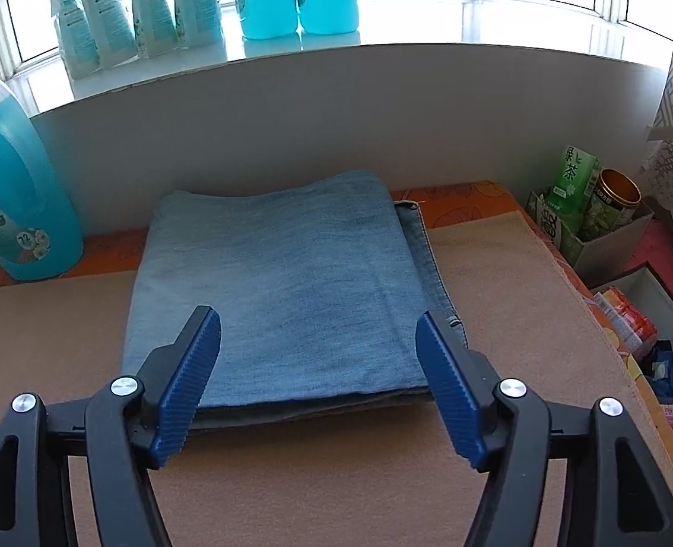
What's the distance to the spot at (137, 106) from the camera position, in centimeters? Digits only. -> 29.8
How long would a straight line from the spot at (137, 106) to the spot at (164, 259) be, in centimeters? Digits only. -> 15.7
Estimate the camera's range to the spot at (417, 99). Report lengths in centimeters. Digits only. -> 35.2
